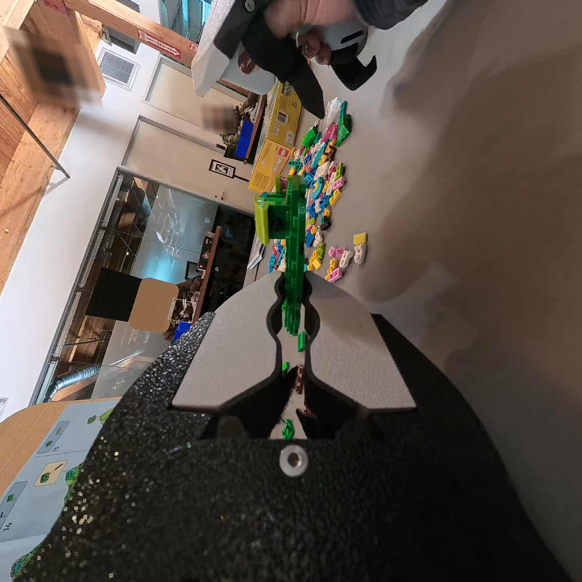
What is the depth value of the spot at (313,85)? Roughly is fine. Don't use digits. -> Eight inches.
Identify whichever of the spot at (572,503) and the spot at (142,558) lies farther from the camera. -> The spot at (572,503).
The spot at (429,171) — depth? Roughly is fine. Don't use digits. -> Six inches.
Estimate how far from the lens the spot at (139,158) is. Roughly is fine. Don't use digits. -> One hundred forty-nine inches.
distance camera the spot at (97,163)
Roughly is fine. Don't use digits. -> One hundred thirty-nine inches.
